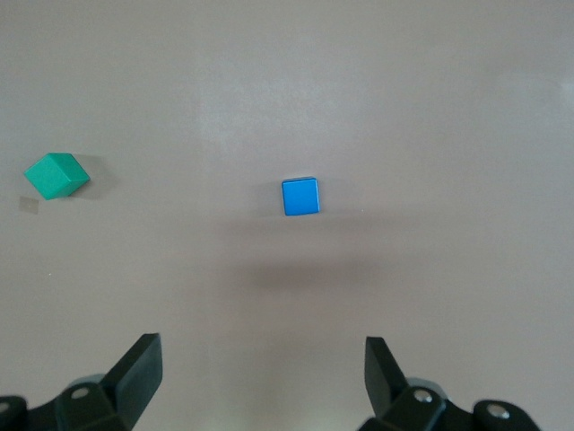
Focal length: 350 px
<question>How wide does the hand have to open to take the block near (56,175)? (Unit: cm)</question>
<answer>6.7</answer>
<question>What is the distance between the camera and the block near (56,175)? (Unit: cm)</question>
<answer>48.5</answer>
